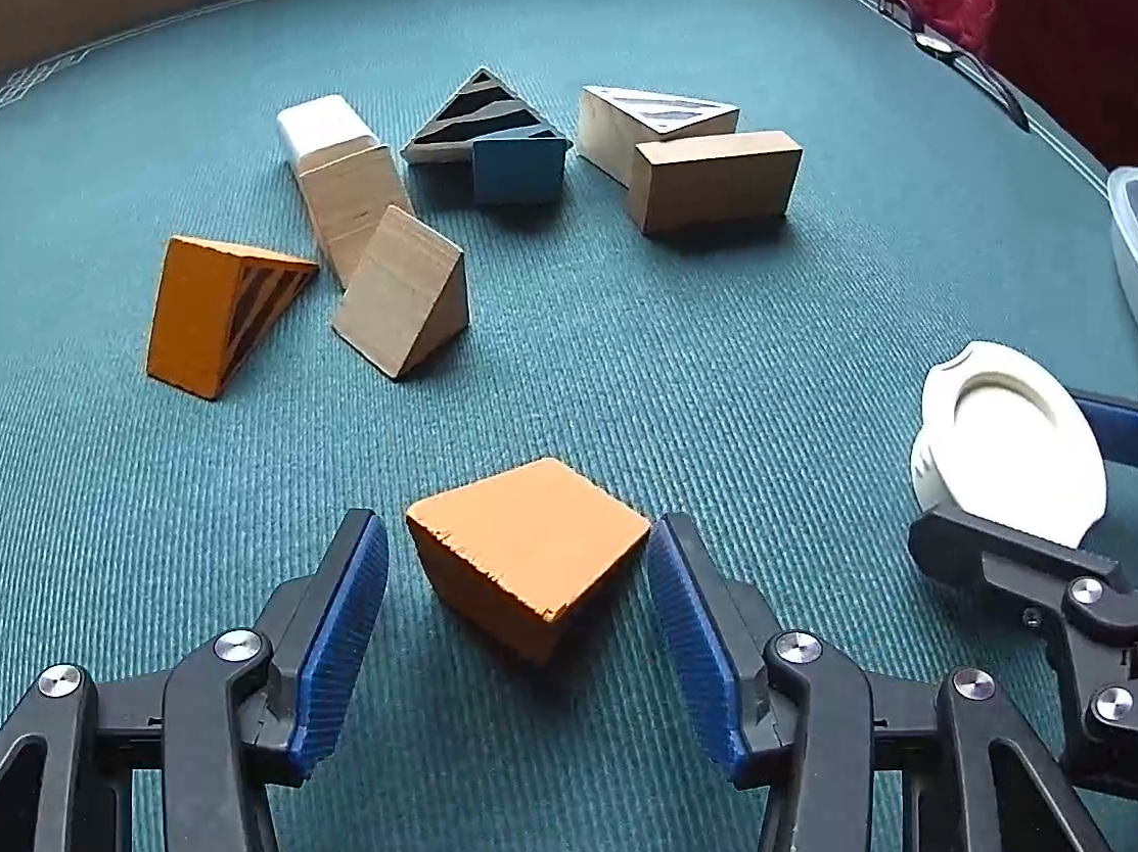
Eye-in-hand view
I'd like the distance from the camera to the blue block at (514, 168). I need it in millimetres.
Around 197 mm

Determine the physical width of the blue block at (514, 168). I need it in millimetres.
Around 30 mm

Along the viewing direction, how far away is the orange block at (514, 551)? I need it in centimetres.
Around 10 cm

